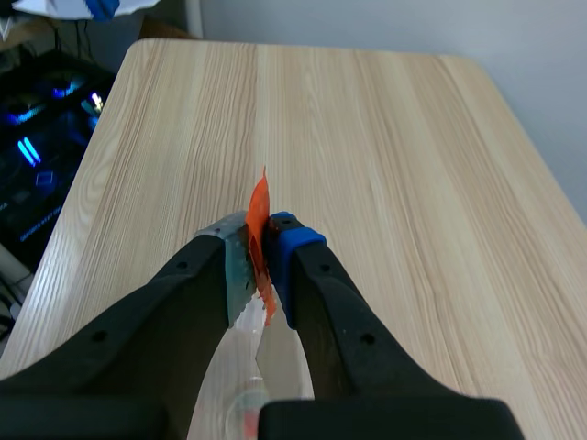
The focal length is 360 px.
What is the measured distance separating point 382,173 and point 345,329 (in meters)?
0.401

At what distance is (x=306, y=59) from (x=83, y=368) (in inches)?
23.87

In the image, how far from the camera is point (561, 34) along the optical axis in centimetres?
54.3

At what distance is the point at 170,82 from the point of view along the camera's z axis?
522mm

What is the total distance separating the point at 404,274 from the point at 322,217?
106 mm

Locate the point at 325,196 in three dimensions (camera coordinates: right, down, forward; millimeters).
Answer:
(31, -25, 421)

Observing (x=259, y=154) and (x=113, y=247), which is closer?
(x=113, y=247)

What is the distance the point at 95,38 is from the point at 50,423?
1.257 metres

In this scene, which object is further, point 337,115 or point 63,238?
point 337,115

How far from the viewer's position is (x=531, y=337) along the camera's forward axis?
339mm

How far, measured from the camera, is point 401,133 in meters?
0.498

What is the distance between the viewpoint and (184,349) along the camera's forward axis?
0.082 metres

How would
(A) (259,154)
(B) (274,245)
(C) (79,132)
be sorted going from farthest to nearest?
1. (C) (79,132)
2. (A) (259,154)
3. (B) (274,245)

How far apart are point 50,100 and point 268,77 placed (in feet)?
2.033

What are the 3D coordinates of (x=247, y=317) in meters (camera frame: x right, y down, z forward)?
(-0.047, 0.090, 0.326)

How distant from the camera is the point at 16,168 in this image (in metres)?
0.940

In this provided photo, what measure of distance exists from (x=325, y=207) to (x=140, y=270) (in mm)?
204

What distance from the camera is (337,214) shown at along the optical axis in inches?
16.03

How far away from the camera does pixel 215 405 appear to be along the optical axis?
0.283 m

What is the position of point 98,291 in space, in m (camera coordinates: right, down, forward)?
(-0.186, 0.069, 0.331)

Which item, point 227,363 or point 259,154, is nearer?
point 227,363

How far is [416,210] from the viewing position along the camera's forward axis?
1.378ft

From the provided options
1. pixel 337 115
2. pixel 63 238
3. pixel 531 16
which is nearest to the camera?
pixel 63 238
